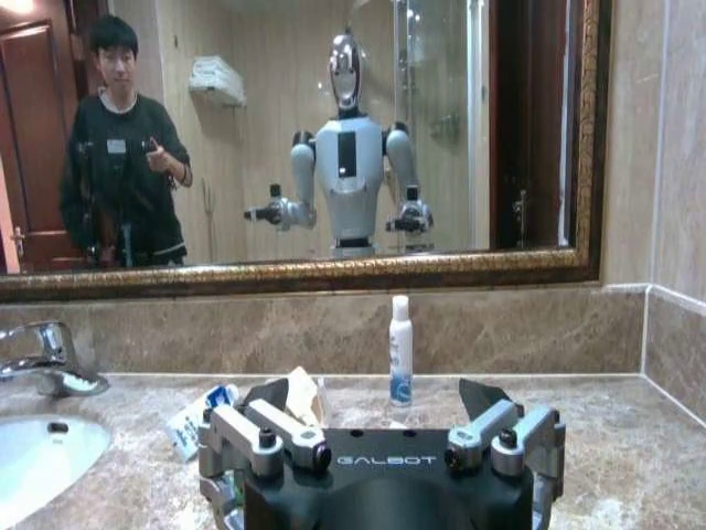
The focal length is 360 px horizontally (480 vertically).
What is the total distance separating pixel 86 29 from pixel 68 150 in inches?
28.29

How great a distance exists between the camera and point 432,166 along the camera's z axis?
9.389 feet

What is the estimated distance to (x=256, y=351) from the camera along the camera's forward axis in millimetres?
749

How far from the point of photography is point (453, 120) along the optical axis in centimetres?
277.9

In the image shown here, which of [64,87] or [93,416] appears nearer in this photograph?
[93,416]

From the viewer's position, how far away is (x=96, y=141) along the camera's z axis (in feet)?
5.302

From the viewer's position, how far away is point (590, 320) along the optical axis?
62.7 cm

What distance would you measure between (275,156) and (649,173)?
2.641m

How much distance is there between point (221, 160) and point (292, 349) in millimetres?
2358

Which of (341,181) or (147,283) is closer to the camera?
(147,283)

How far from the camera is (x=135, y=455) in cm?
54.2

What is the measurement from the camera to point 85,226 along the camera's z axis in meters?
1.625

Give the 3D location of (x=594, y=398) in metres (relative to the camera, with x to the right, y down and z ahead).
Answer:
(0.387, 0.153, 0.577)

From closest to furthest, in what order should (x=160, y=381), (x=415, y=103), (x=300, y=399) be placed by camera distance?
(x=300, y=399) < (x=160, y=381) < (x=415, y=103)

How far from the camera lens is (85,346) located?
81.3cm

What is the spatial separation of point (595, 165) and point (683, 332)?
23.0 centimetres

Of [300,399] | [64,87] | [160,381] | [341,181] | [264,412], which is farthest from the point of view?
[64,87]

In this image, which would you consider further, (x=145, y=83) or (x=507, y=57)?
(x=145, y=83)

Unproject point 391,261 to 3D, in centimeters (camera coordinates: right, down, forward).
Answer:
(6.6, -1.5, 66.5)

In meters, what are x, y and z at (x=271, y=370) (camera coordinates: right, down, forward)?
(-0.174, 0.154, 0.745)

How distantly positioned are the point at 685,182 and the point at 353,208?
103.3 cm

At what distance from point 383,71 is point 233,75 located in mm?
1123

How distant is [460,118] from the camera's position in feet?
9.002
